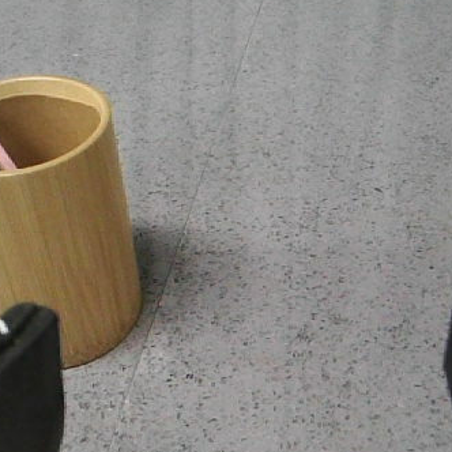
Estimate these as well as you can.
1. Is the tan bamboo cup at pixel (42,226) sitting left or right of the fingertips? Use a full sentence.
From the hand's current position, the tan bamboo cup at pixel (42,226) is to the left.
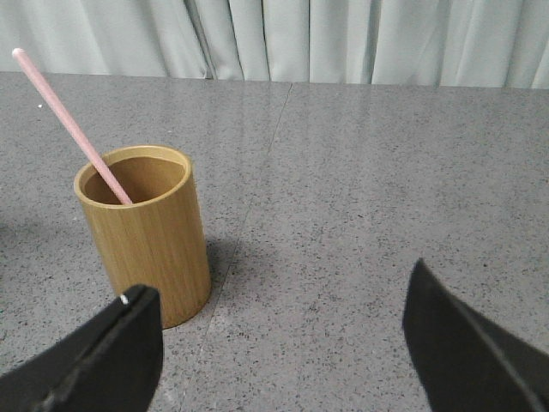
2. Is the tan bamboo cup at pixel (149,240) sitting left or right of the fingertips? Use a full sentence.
From the hand's current position, the tan bamboo cup at pixel (149,240) is to the left.
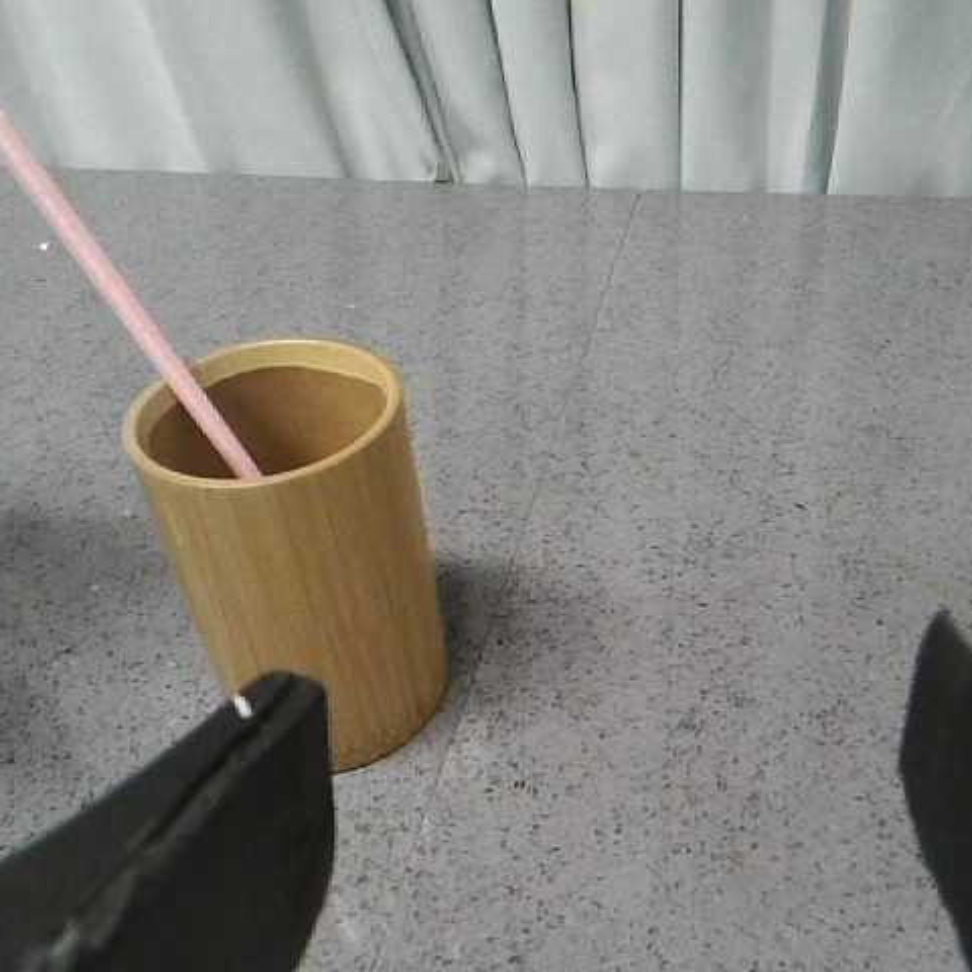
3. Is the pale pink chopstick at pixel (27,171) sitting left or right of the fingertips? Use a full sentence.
From the hand's current position, the pale pink chopstick at pixel (27,171) is to the left.
